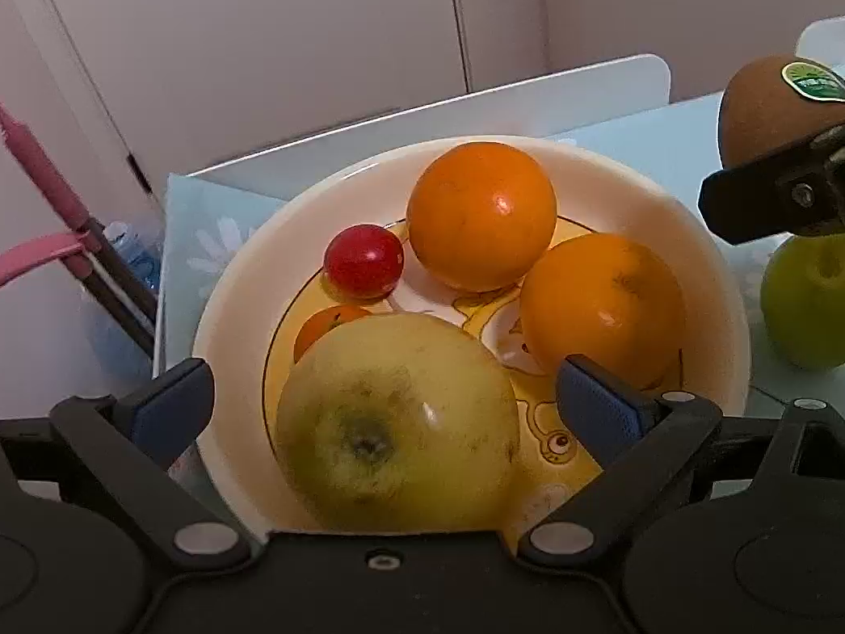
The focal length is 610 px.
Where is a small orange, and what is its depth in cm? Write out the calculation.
Pixel: (480, 213)
Opposite edges: (430, 274), (530, 157)
Apparent size = √((530 - 430)² + (274 - 157)²) = 154 px
Real size ≈ 6.0 cm
Depth = focal length × real size / apparent size = 610 × 6.0 / 154 = 23.8 cm
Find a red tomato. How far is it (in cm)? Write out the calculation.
Pixel: (363, 257)
Opposite edges: (340, 292), (388, 231)
Apparent size = √((388 - 340)² + (292 - 231)²) = 78 px
Real size ≈ 3.2 cm
Depth = focal length × real size / apparent size = 610 × 3.2 / 78 = 25.0 cm
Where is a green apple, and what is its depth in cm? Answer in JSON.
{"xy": [394, 414], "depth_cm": 14.5}
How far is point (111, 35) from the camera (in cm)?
106.0
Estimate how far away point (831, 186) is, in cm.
7.7
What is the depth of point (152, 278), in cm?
81.0
